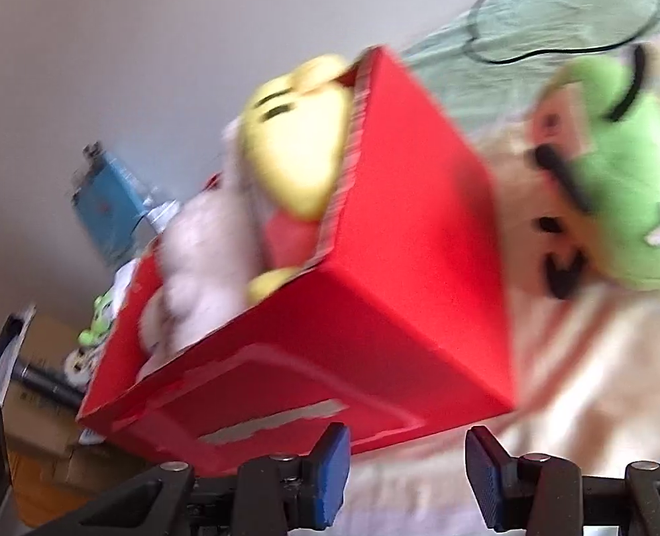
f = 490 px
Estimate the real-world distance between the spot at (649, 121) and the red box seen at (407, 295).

Around 0.145m.

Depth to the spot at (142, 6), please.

Around 0.683m.

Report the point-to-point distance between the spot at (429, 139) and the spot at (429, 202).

Around 0.055m.

